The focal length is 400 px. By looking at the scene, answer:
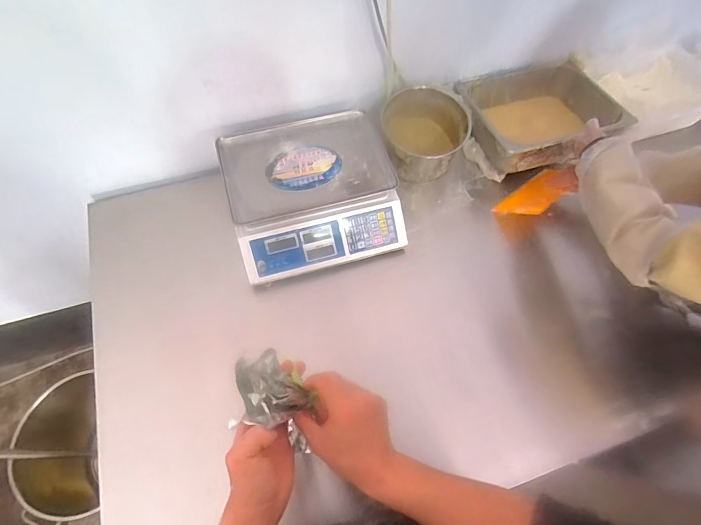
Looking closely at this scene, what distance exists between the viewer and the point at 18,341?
1614 millimetres

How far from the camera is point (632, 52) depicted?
1.01m

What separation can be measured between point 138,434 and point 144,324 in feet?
0.62

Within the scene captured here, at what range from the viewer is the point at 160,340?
29.50 inches

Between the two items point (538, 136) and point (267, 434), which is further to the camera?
point (538, 136)

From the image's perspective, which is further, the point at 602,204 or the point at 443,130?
the point at 443,130

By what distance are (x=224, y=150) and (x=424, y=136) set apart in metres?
0.46

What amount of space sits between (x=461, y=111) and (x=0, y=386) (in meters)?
1.83

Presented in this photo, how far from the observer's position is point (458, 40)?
3.145 ft

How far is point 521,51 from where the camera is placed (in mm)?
965

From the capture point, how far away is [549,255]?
95.4cm

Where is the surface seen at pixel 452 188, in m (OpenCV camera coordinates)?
(0.243, -0.177, 0.954)

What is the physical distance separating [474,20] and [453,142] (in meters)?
0.28

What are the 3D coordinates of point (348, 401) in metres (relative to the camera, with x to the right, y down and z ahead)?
(-0.002, 0.164, 0.472)

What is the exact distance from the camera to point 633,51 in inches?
39.48

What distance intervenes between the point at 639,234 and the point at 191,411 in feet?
2.75

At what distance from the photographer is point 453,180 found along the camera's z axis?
3.103 feet

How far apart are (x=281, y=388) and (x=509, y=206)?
670mm

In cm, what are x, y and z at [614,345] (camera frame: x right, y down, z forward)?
(60.7, 19.2, 91.8)

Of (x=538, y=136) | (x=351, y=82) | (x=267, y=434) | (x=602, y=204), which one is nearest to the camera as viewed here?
(x=267, y=434)

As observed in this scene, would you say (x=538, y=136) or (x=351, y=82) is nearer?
(x=351, y=82)

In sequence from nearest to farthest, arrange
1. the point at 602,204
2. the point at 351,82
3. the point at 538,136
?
1. the point at 602,204
2. the point at 351,82
3. the point at 538,136

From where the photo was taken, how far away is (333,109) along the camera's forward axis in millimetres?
927
